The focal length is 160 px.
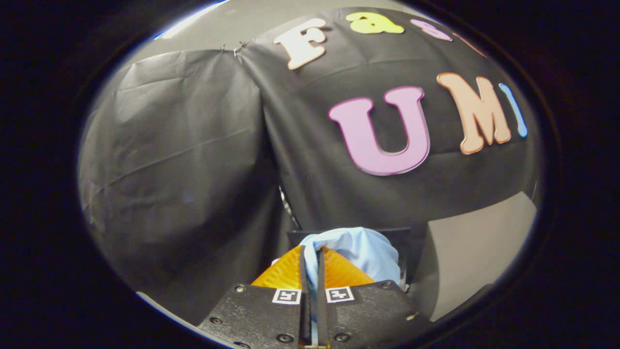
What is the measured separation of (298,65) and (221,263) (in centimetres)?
80.4

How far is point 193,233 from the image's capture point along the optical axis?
1.026ft

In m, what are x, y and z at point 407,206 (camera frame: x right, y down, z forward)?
(0.317, 0.099, 0.471)

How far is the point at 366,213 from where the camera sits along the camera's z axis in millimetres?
548

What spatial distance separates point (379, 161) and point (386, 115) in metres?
0.17

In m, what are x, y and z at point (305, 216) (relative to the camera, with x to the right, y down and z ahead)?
(-0.036, 0.168, 0.631)

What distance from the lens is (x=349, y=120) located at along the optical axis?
17.97 inches

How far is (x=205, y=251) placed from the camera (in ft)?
1.07

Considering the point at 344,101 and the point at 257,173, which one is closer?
the point at 344,101

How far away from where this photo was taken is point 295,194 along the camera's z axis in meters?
0.61

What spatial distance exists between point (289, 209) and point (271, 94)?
0.53 metres

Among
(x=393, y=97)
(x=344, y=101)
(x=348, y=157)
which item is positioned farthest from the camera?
(x=348, y=157)

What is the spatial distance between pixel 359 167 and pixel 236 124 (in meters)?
0.47

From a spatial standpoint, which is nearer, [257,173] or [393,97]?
[393,97]

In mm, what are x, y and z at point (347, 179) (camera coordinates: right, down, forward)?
(112, -7, 544)

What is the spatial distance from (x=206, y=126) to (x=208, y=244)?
42.7 centimetres

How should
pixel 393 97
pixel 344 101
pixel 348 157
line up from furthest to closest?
pixel 348 157
pixel 344 101
pixel 393 97

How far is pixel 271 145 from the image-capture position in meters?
0.58

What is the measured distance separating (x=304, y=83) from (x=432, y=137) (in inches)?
18.33

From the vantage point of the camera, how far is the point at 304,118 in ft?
1.69

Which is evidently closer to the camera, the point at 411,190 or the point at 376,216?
the point at 411,190

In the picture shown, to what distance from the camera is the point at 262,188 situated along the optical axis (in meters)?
0.55

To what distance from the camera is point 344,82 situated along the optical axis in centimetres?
40.6
